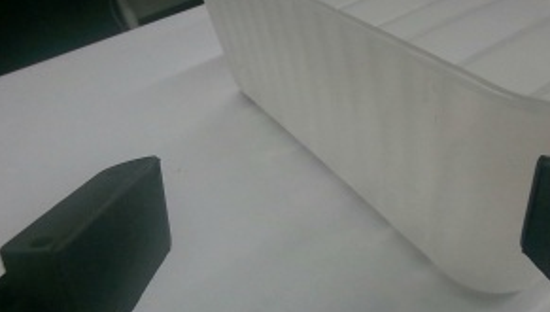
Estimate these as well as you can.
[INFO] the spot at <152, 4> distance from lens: 66.3in
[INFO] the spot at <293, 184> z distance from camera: 8.3in
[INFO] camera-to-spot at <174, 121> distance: 10.9in
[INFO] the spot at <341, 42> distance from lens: 5.3in
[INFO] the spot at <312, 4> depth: 5.5in
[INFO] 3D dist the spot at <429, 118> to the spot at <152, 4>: 68.9in
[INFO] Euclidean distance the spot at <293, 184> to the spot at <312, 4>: 3.8in
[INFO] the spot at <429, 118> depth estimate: 4.4in
